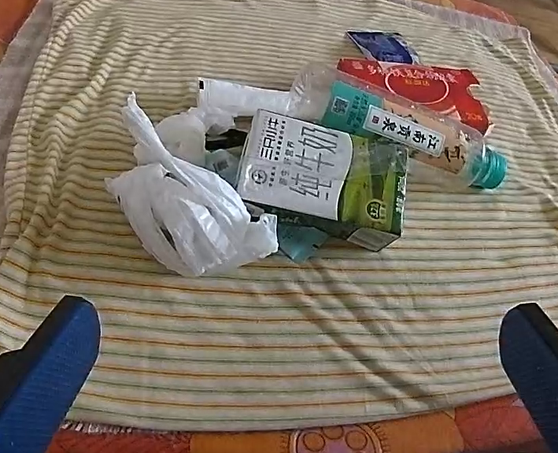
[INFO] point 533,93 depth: 50.5 centimetres
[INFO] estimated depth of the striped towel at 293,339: 29.1 centimetres
